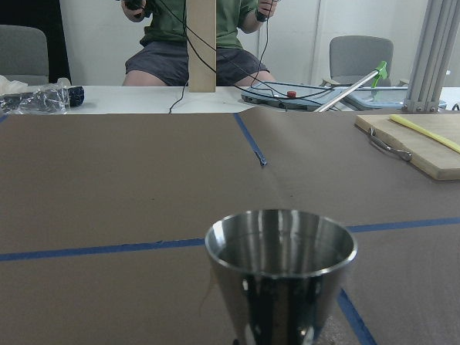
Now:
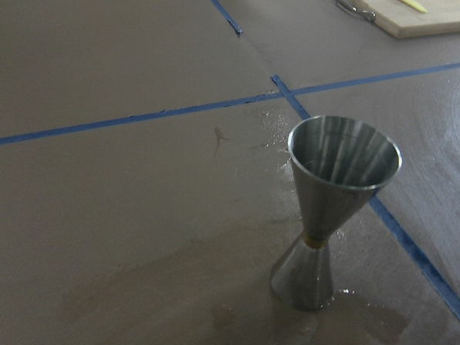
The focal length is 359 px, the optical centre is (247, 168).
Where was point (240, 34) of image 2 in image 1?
[264, 165]
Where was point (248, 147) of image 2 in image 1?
hidden
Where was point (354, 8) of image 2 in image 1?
[388, 147]
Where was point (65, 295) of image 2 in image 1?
out of view
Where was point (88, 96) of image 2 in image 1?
[88, 218]
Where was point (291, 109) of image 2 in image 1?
hidden
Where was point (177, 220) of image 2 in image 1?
out of view
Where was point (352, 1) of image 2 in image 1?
[386, 140]
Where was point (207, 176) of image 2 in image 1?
[184, 332]
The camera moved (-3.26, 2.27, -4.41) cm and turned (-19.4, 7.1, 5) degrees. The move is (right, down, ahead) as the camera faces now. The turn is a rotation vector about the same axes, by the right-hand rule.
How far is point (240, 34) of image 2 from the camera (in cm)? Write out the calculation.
Same point in image 1: (264, 165)
Lens distortion: small
With the camera's turn undone = (264, 165) rotated by (19.4, -7.1, -5) degrees = (213, 38)
Shift in x = 213 - 240 = -27 px
Pixels from centre = 213 - 247 = -34 px
Depth = (focal length * move right - pixels from centre * move ahead) / shift = (359 * (-3.26) - (-34) * (-4.41)) / (-27) = (-1170.34 - 149.94) / (-27) = -1320.28 / (-27) = 48.9 cm
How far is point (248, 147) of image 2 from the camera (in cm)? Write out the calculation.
Same point in image 1: hidden, so can't triangulate
Depth: about 32.6 cm
